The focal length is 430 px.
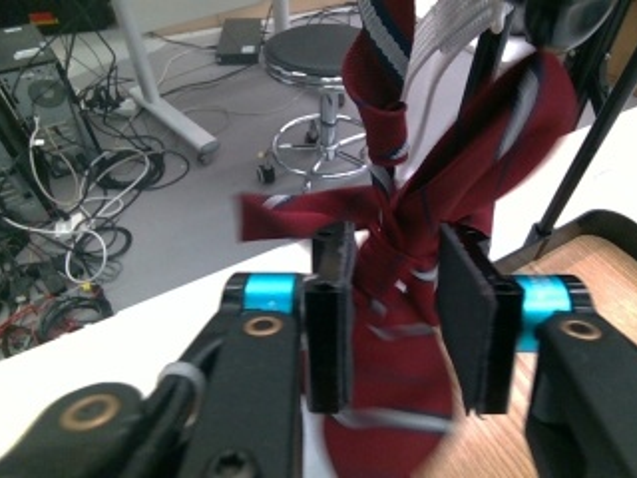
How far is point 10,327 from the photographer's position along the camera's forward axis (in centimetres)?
98.8

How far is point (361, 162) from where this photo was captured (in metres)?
1.337

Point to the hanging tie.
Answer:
(450, 188)

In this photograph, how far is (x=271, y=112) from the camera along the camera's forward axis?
5.518 ft

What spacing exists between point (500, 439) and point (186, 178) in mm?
1336

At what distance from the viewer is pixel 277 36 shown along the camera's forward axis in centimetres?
109.2

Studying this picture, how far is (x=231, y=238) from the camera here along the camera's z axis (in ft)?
3.925

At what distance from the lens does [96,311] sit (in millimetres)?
1020

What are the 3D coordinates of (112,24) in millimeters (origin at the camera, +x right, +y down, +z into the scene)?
(-1019, -1067, 2214)

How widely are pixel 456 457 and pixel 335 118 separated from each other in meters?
1.134

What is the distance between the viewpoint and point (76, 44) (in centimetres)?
216.4

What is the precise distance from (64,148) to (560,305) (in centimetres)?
149.3

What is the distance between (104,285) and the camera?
1086mm

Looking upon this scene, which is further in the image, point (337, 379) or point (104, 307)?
point (104, 307)

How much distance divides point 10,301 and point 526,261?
3.791ft

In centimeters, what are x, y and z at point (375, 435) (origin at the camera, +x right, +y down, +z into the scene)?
(2.1, 7.1, 15.5)

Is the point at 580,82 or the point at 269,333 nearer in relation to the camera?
the point at 269,333

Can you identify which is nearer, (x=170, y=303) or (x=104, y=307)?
(x=170, y=303)
